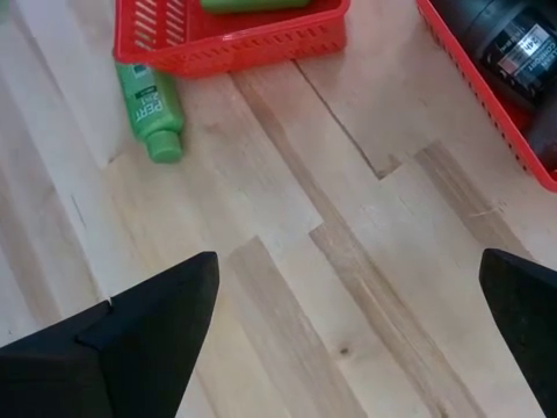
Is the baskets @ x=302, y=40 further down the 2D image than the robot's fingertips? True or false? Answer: false
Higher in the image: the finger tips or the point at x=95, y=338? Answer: the finger tips
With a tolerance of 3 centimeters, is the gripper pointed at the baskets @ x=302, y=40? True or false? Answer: false
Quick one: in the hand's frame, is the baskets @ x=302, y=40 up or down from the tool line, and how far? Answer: up by 7.1 centimeters
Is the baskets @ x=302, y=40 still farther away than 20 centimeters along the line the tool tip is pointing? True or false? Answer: false
